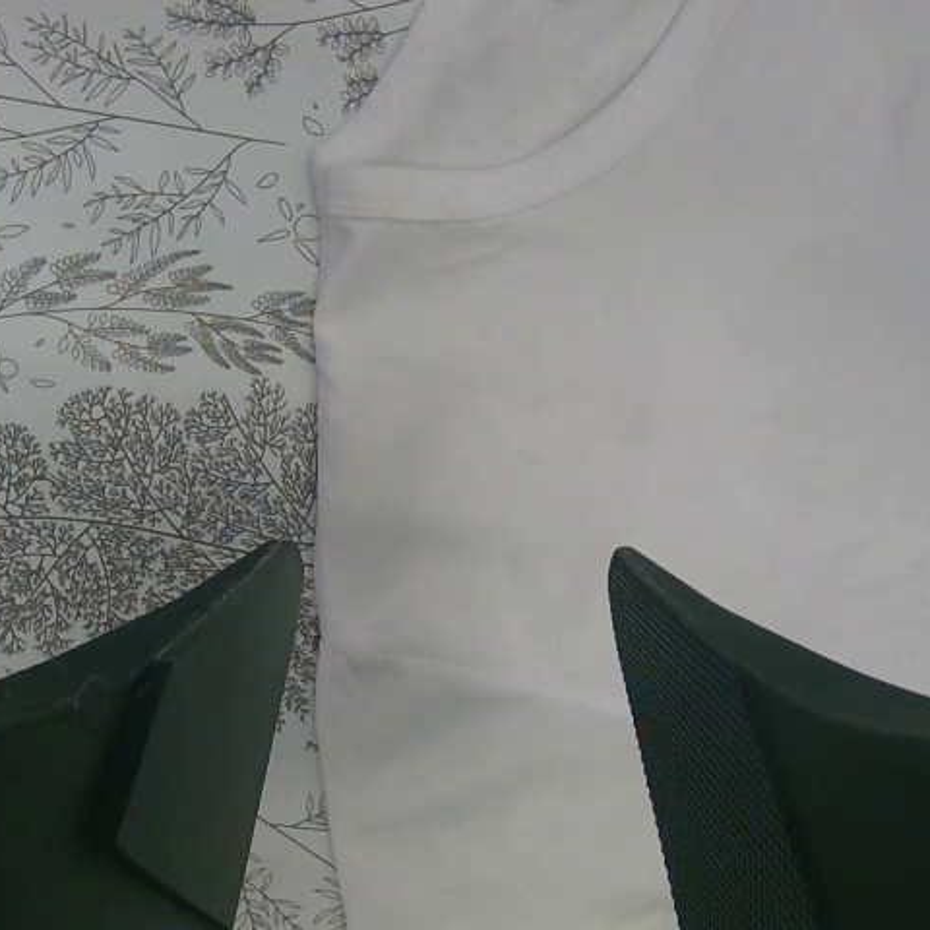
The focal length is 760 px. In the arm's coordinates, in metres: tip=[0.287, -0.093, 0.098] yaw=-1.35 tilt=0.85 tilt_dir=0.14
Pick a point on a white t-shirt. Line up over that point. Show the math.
White t-shirt: at (710, 285)
Spot straight below the gripper: (424, 523)
Gap right in the picture ≈ 0.086 m
Gap up in the picture ≈ 0.073 m
Picture right, in the arm's axes = (cos(yaw), sin(yaw)) = (cos(-1.35), sin(-1.35)) = (0.219, -0.976)
Picture up, in the arm's axes = (-sin(yaw), cos(yaw)) = (0.976, 0.219)
Move = gap right · picture right + gap up · picture up = 0.086 · (0.219, -0.976) + 0.073 · (0.976, 0.219) = (0.090, -0.068) m
Goal = tip + move = (0.287, -0.093) + (0.090, -0.068) = (0.377, -0.161) m
Distance to move = √(0.090² + (-0.068)²) = 0.113 m
Lined up to begin with (within 0.02 m)? 0.113 ≥ 0.02, so no
